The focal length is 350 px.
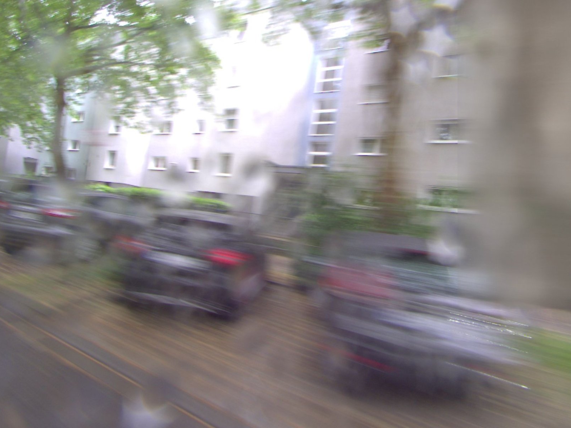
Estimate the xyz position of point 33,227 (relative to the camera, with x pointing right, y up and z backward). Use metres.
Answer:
(-4.87, -0.27, -7.14)

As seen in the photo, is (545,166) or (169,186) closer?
(545,166)

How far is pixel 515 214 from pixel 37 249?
1457cm

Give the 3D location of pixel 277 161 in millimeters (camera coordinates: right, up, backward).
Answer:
(-454, 3134, -22121)

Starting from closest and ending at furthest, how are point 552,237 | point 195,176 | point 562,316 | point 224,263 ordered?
point 224,263, point 562,316, point 552,237, point 195,176

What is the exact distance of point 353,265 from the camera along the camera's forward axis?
11.4 ft

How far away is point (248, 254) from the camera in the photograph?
4.63m

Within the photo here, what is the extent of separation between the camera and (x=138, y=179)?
95.8 feet

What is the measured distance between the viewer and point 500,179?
1311 cm

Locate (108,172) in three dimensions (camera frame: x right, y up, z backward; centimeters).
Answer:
(-1419, 316, -2948)

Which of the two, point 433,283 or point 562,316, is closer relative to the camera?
point 433,283

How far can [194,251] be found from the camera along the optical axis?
4495 mm

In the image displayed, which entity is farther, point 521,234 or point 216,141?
point 216,141

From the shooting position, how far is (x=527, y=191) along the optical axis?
12.7 meters

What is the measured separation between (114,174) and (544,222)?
28685mm

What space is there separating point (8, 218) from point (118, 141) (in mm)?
24083

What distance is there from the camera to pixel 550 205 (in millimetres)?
12548

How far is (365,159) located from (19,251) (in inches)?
597

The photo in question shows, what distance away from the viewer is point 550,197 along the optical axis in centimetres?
1265

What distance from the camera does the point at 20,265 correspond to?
23.7 feet

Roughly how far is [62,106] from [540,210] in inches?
752

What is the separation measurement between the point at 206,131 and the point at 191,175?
3979mm

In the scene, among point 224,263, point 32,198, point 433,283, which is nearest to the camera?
point 433,283
